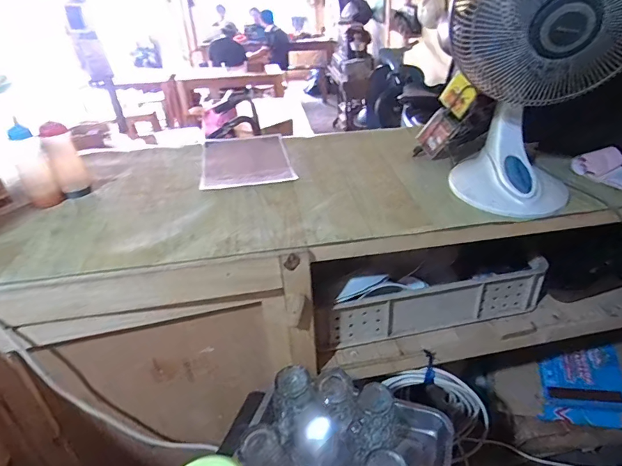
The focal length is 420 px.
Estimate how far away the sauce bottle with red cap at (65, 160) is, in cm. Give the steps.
Opposite edges: (48, 121), (81, 196)
Actual size ≈ 17.5 cm
Apparent size = sqrt((81 - 48)^2 + (196 - 121)^2) = 82 px
Distance from the camera = focal length * actual size / apparent size = 420 * 17.5 / 82 = 89.6 cm
